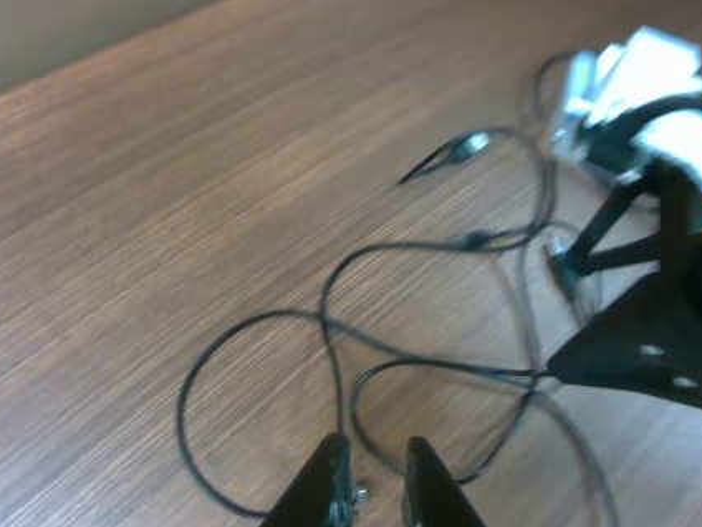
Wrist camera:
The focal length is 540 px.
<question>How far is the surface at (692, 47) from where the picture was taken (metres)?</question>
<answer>0.520m</answer>
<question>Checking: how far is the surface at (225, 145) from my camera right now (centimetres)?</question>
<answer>39.4cm</answer>
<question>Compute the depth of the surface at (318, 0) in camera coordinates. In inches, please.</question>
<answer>18.1in</answer>
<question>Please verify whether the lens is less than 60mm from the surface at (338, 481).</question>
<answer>No</answer>
